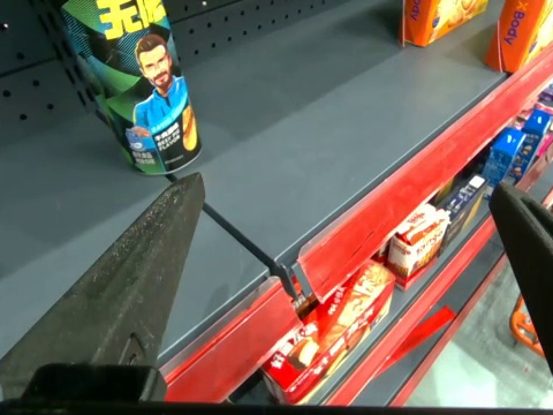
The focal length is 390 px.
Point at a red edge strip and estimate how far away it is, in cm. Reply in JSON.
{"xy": [335, 253], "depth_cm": 28.5}
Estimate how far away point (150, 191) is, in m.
0.314
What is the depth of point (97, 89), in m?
0.277
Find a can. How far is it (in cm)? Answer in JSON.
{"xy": [118, 29], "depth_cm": 24.2}
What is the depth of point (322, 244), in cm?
27.6
